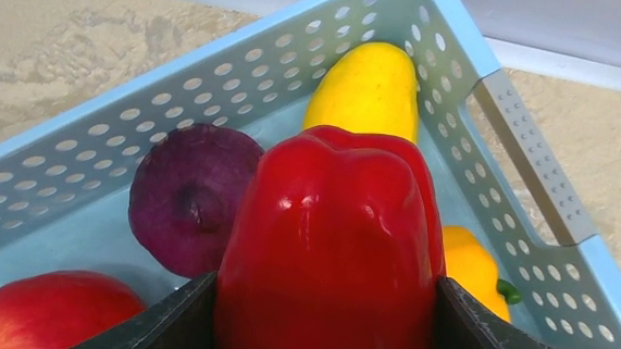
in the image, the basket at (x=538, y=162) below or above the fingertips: Above.
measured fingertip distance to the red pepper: 44 mm.
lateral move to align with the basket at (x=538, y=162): Right 84 mm.
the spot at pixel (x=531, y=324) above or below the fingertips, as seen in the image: Below.
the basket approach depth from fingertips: 62 mm.
